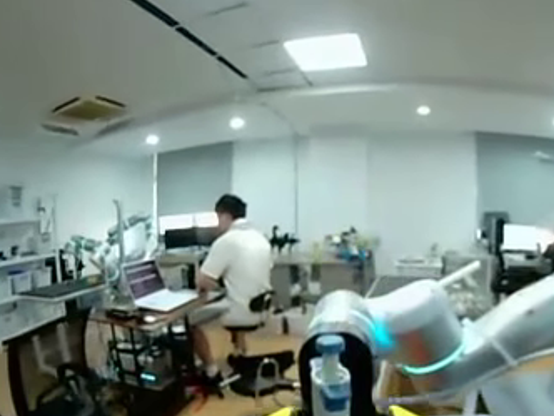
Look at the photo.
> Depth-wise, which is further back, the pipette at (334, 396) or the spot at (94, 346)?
spot at (94, 346)
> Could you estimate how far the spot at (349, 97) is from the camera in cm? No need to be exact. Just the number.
372
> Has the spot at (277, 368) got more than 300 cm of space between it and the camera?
No
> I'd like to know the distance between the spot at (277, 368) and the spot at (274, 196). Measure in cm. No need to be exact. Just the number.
395
